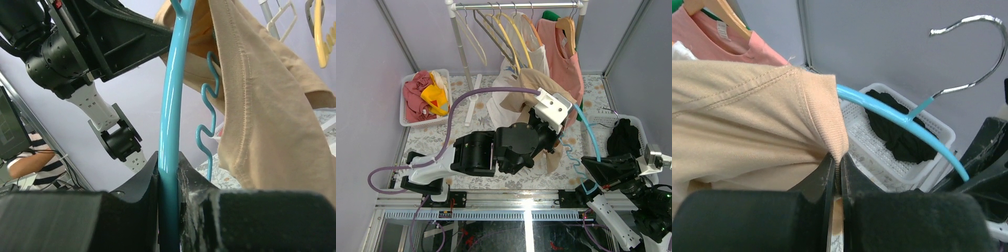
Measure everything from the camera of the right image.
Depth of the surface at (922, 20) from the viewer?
54.6 cm
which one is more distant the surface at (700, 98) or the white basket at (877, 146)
the white basket at (877, 146)
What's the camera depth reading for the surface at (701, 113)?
12.0 cm
